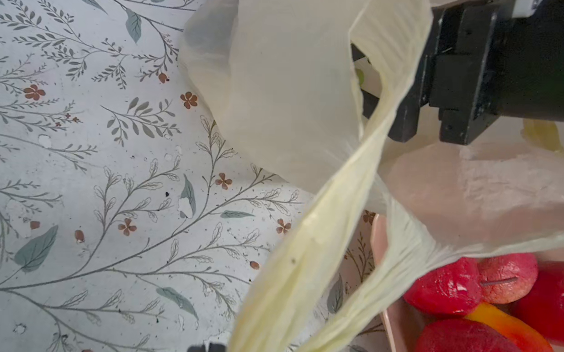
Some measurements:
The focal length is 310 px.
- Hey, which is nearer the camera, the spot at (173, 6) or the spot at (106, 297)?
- the spot at (106, 297)
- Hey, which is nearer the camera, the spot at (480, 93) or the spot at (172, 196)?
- the spot at (480, 93)
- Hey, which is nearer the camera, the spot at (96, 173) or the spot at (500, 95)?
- the spot at (500, 95)
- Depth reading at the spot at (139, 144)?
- roughly 23.2cm
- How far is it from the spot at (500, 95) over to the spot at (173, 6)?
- roughly 28.1cm
